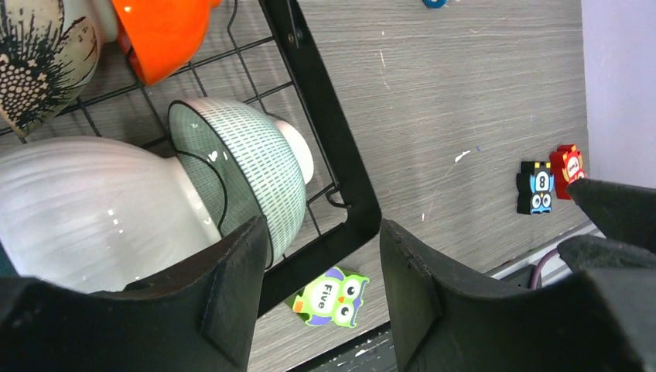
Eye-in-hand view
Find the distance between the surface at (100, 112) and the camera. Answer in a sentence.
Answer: The scene depth at the surface at (100, 112) is 22.6cm.
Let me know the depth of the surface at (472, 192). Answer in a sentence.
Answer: The surface at (472, 192) sits 40.0cm from the camera.
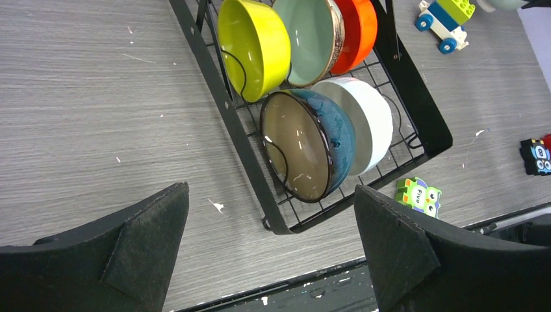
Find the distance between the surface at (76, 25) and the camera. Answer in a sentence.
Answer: The scene depth at the surface at (76, 25) is 32.7cm.
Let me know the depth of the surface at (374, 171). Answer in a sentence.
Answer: The surface at (374, 171) sits 41.6cm from the camera.
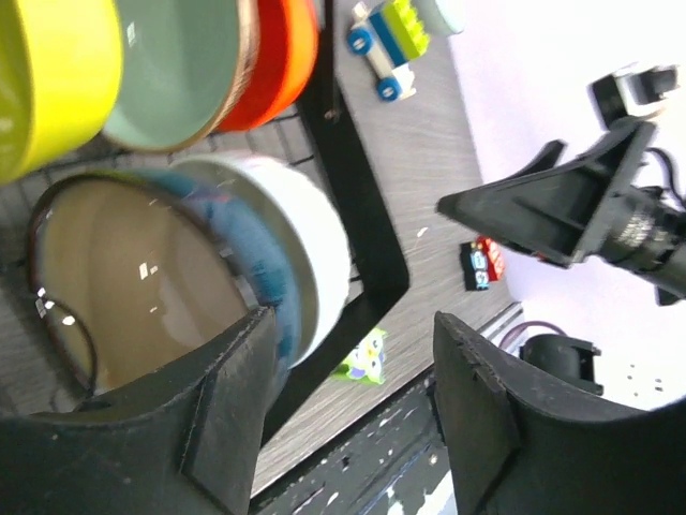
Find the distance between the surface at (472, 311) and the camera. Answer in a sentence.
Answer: The scene depth at the surface at (472, 311) is 65.4cm.
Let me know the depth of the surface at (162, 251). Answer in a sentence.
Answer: The surface at (162, 251) sits 17.6cm from the camera.
